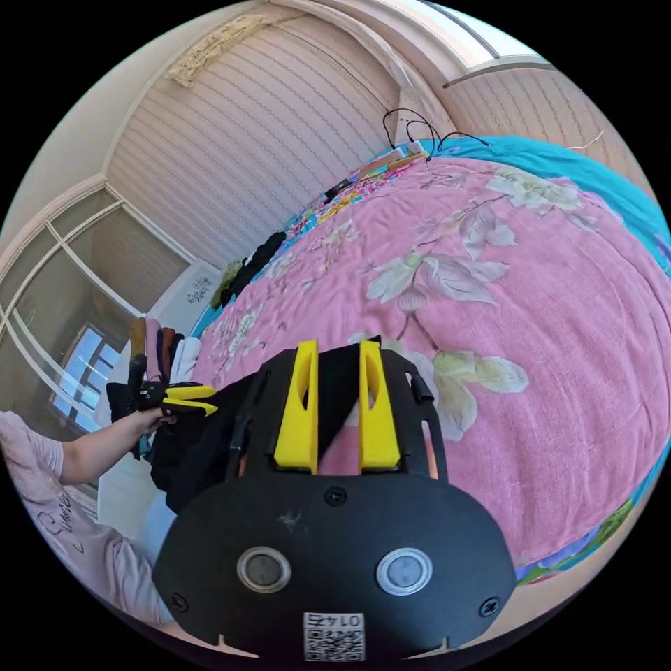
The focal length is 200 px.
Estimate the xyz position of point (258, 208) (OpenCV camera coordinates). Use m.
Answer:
(-0.555, -0.951, 1.153)

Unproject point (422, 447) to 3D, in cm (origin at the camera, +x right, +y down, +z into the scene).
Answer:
(3.0, 3.7, 5.9)

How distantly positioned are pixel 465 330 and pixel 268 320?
11.88 inches

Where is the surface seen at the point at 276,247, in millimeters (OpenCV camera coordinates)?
(-260, -409, 771)

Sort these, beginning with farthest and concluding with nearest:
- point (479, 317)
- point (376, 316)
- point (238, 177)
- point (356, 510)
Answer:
point (238, 177)
point (376, 316)
point (479, 317)
point (356, 510)

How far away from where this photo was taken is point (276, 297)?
371 mm

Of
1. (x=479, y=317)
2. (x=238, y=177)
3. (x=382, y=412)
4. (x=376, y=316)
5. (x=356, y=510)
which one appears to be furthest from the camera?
(x=238, y=177)

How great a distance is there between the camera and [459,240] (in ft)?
0.48

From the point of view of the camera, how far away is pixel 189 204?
3.338ft

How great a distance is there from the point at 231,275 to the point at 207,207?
2.270 feet

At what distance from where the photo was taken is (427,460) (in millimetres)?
55

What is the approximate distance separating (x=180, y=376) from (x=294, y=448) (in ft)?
2.32

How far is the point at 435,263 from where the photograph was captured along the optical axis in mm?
151

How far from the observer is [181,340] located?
23.59 inches

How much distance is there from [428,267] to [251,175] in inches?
57.92

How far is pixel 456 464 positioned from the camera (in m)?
0.07

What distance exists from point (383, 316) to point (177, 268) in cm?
195.5

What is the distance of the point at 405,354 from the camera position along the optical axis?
0.416ft

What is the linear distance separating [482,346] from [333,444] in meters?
0.11

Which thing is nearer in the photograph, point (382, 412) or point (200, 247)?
point (382, 412)

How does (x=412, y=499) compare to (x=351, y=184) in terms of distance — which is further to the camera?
(x=351, y=184)

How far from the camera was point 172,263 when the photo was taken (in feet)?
4.25

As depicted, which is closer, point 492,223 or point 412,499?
point 412,499
